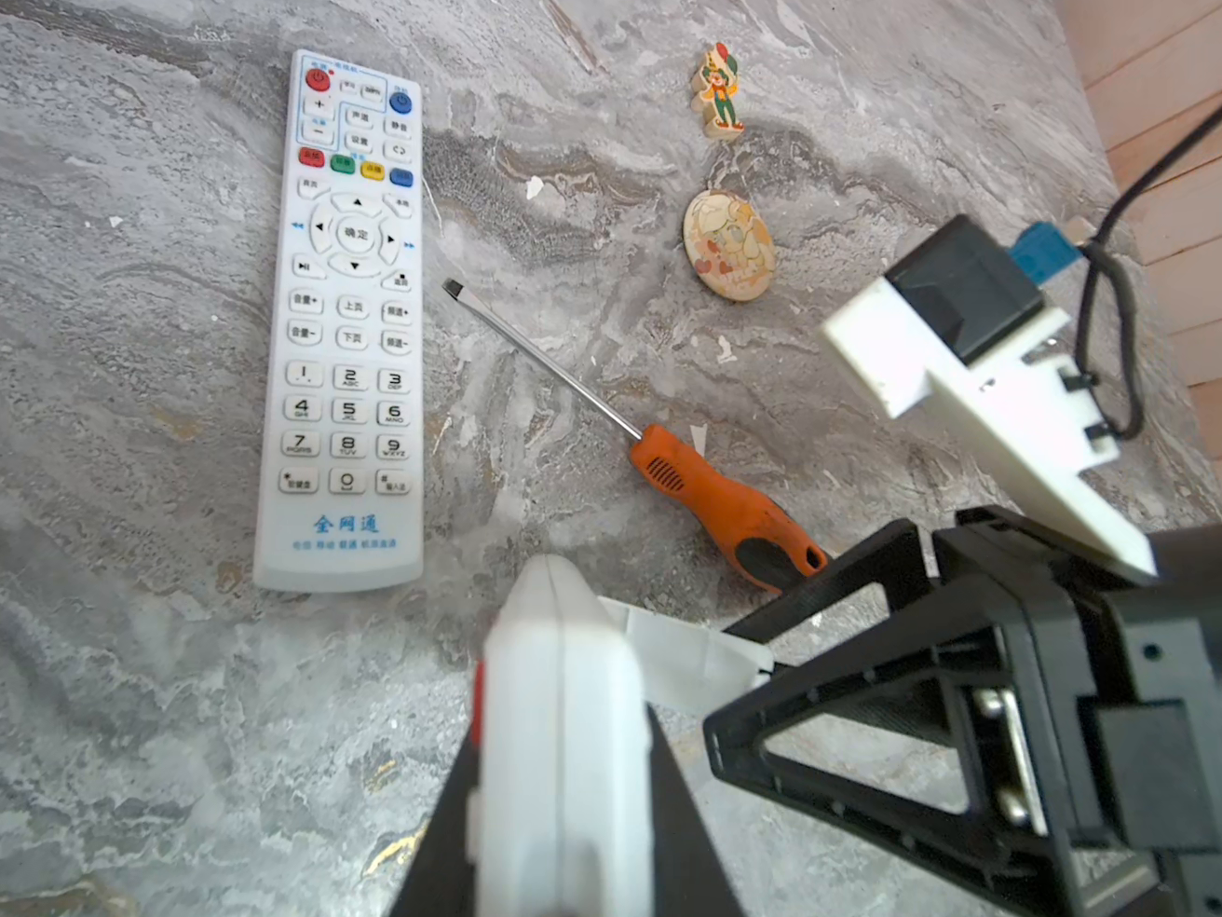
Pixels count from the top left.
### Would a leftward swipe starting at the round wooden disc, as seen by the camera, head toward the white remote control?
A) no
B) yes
B

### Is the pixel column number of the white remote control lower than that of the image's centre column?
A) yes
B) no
A

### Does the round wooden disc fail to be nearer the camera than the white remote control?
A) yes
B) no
A

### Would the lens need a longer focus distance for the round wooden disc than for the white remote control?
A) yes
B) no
A

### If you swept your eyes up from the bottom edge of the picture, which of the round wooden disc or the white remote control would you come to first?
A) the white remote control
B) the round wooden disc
A

